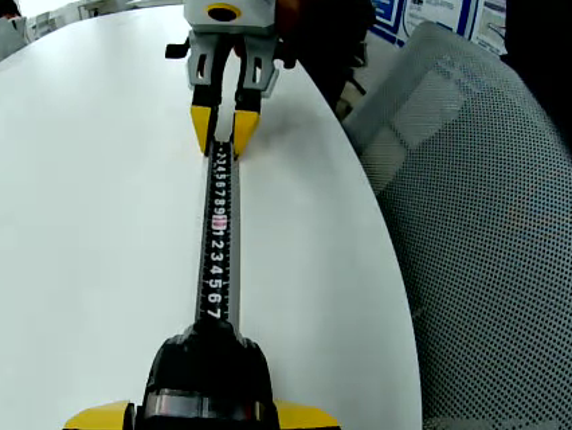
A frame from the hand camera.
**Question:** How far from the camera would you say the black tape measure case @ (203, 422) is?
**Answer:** I'd say 2.4in.

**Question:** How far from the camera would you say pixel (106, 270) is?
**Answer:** I'd say 6.7in.

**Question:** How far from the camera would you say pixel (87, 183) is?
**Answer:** I'd say 8.8in.

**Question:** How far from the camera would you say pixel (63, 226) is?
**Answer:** I'd say 7.3in.

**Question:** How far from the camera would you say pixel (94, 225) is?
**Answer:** I'd say 7.6in.

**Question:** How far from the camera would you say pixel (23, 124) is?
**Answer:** I'd say 11.3in.

